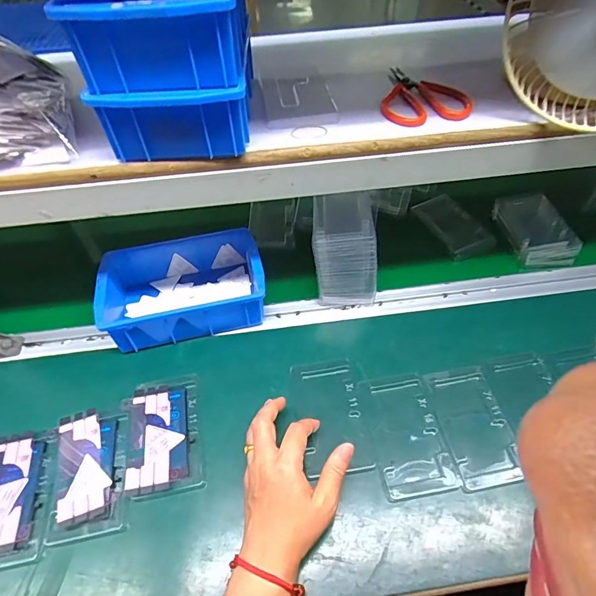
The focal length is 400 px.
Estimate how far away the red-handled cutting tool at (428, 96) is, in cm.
43.6
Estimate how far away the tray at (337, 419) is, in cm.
45.2
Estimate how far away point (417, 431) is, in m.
0.433
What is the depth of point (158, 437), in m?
0.439
